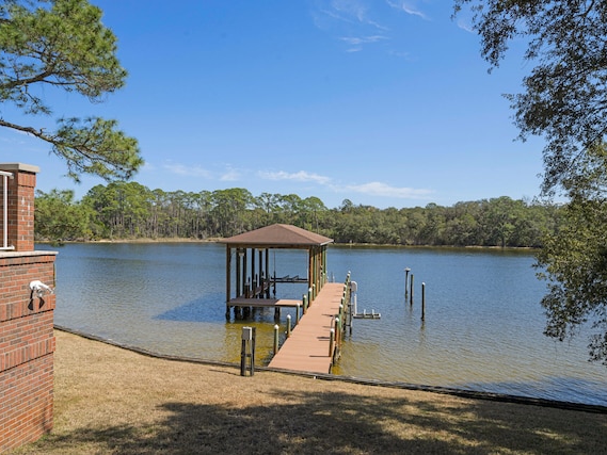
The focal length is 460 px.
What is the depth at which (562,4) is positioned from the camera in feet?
21.1

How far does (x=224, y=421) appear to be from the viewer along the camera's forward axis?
669 centimetres

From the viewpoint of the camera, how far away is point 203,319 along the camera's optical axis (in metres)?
20.6

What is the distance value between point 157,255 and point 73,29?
60.5 m

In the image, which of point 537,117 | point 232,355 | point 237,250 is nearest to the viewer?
point 537,117

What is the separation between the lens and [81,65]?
8.14 meters

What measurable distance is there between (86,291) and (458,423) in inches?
1040

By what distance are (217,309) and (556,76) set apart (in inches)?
758

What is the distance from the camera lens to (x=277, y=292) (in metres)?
32.3

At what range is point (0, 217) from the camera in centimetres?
603

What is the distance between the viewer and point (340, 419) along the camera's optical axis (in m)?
7.06

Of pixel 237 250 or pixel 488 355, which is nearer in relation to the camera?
pixel 488 355

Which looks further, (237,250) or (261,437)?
(237,250)

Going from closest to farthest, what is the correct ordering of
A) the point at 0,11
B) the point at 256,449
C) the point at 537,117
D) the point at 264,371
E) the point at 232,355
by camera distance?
1. the point at 256,449
2. the point at 537,117
3. the point at 0,11
4. the point at 264,371
5. the point at 232,355

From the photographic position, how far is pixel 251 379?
979 cm

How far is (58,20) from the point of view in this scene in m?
7.53

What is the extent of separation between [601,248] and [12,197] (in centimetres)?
891

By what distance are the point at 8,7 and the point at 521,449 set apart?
437 inches

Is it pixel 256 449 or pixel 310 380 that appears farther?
pixel 310 380

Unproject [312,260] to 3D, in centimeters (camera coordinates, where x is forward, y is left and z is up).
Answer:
(2150, -39, -154)

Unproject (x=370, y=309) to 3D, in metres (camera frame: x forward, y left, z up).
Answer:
(24.59, -3.55, -4.35)

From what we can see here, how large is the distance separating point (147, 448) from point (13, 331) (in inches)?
83.6

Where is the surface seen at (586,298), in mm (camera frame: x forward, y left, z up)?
(8479, -5108, -1294)
